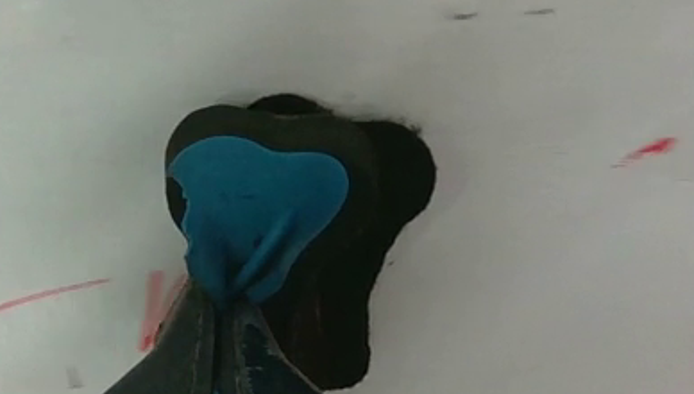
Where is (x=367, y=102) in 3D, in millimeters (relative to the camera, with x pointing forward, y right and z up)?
(145, 3, 17)

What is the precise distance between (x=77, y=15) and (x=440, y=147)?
70mm

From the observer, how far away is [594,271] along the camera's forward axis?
166mm

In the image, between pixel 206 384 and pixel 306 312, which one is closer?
pixel 206 384

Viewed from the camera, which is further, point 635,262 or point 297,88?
point 635,262

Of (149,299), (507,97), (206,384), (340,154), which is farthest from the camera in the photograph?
(149,299)

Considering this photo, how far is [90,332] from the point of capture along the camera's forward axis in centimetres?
17.0

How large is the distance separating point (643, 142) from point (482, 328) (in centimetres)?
4.9

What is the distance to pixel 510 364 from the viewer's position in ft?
0.575

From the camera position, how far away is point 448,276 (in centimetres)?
16.3

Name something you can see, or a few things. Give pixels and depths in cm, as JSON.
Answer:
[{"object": "small red fleck", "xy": [644, 151], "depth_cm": 15.3}, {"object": "blue eraser", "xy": [254, 206], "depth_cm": 12.4}]

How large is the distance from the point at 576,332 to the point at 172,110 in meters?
0.097

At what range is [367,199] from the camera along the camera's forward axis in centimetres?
13.0

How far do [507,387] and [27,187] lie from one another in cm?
11.3

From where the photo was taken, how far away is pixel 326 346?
0.489 feet

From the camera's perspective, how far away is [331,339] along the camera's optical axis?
0.491 feet

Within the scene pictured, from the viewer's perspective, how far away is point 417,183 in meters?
0.147

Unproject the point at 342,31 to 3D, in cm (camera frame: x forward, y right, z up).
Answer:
(13.8, -0.1, 2.9)
